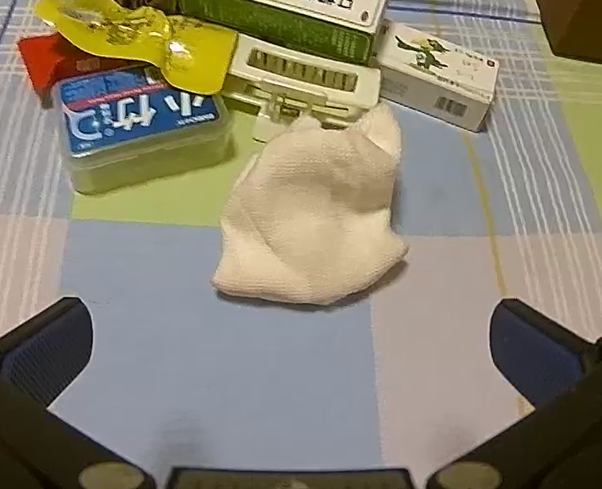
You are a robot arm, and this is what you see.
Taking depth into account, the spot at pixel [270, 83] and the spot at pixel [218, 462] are 185 millimeters apart.
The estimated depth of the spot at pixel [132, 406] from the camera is 253 millimeters.
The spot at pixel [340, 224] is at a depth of 274 millimeters.
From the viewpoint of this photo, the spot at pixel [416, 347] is 282 millimeters away.
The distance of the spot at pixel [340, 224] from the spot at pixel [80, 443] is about 211 millimeters.
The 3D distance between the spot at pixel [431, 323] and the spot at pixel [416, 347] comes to 15 millimeters.
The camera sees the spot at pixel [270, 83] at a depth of 308 millimeters.
